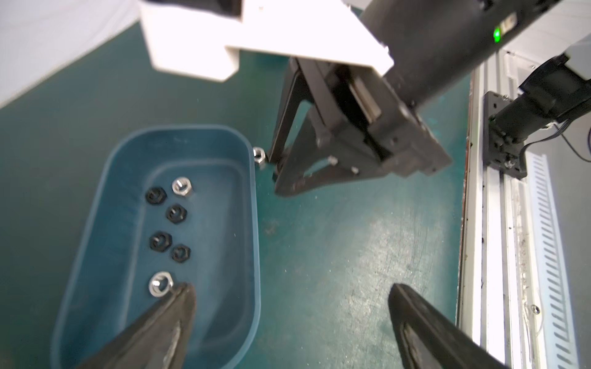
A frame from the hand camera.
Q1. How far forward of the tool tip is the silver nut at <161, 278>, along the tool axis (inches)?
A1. About 2.2 in

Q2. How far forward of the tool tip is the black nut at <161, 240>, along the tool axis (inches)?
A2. About 3.2 in

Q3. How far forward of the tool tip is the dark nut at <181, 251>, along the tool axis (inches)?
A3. About 3.0 in

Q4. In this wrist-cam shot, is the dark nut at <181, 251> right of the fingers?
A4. No

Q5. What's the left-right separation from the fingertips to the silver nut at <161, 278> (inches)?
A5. 4.3 in to the left

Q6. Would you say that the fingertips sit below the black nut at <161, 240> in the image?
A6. Yes

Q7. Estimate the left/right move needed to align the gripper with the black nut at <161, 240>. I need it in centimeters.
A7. 11.9 cm to the left

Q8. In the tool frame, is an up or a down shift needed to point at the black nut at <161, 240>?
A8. Down

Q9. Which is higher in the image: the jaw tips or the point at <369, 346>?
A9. The jaw tips

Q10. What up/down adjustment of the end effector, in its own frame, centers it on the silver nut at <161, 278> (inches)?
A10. 2.4 in down

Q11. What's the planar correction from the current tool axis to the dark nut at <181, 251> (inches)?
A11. 3.9 in to the left and 2.0 in down

